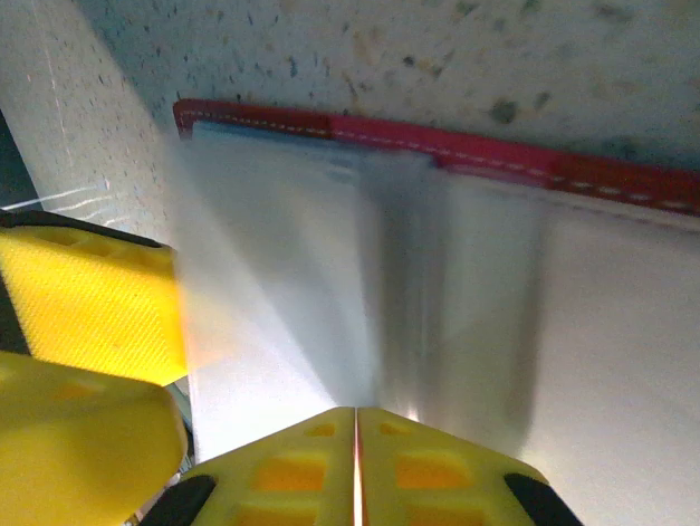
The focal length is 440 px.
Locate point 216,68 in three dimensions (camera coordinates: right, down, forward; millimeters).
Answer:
(-33, -48, 107)

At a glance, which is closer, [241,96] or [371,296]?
[371,296]

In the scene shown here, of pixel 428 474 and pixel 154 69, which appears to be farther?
pixel 154 69

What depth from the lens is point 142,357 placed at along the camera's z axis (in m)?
0.113

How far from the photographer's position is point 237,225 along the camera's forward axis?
4.05 inches

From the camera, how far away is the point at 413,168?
0.229 feet

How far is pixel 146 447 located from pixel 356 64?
7.0 centimetres

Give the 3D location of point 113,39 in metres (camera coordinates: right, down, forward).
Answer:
(-0.081, -0.077, 0.150)

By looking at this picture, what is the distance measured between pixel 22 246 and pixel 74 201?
0.268m

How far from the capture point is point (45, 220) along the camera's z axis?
0.121 metres

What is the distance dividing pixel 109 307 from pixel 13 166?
0.534m

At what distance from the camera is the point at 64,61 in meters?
0.206

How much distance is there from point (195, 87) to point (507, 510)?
4.68 inches

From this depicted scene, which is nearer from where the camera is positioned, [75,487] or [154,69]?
[75,487]

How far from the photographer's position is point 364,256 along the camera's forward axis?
7.9cm

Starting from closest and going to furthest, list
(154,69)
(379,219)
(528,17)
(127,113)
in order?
(528,17) < (379,219) < (154,69) < (127,113)

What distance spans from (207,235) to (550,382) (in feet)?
0.279

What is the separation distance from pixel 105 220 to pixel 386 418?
25.3 centimetres

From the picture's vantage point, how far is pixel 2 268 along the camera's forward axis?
10.7cm

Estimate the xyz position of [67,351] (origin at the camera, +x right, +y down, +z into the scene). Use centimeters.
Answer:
(-7.4, 2.3, 11.3)

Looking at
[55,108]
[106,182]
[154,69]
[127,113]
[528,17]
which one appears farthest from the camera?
[55,108]

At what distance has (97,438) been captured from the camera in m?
0.061

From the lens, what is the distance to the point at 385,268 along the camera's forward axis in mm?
78
